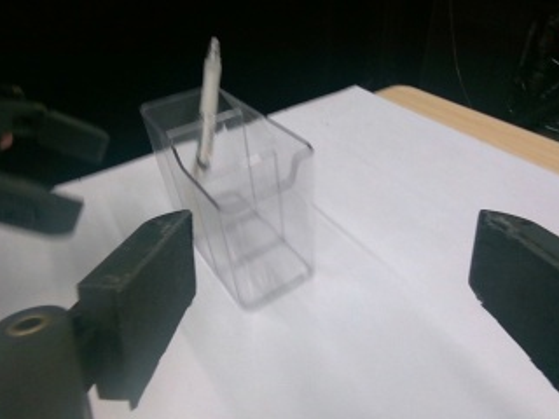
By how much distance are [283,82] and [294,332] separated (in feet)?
3.86

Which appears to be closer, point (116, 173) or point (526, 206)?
point (526, 206)

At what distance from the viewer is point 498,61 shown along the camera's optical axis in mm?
1185

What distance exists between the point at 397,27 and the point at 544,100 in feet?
2.27

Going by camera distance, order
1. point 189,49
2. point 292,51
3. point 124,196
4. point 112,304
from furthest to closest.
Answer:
1. point 292,51
2. point 189,49
3. point 124,196
4. point 112,304

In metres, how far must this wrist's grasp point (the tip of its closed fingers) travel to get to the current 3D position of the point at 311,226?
0.14

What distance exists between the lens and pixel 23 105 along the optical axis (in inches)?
10.22

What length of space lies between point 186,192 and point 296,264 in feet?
0.29

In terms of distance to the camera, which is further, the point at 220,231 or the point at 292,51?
the point at 292,51

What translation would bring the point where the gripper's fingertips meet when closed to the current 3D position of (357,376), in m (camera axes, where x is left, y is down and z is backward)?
(-0.030, 0.088, -0.101)

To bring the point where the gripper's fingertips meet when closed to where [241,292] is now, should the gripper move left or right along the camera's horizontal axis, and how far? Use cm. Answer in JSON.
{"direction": "left", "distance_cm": 3.8}

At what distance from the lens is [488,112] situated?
1.28 metres

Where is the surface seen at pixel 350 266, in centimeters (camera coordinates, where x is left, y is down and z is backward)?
(-5.2, 4.2, -27.7)

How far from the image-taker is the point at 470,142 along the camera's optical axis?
1.307ft

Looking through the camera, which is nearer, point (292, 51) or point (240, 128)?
point (240, 128)

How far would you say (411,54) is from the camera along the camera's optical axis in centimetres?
134.2

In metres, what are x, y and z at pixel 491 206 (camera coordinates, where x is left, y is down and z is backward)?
(-0.181, -0.002, -0.314)

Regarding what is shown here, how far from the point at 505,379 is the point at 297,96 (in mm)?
1271

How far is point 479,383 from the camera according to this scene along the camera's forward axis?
202 mm

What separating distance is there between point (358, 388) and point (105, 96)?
98.3cm

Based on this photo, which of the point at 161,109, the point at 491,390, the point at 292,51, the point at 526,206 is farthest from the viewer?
the point at 292,51

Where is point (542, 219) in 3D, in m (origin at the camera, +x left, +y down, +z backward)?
(-0.214, 0.008, -0.297)

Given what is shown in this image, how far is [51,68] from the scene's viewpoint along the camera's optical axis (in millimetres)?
877

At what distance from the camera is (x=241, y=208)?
218 millimetres

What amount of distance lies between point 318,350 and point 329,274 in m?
0.06

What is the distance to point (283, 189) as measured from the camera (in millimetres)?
230

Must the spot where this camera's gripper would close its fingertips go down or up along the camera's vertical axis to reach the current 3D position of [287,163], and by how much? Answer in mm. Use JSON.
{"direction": "up", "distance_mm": 35}
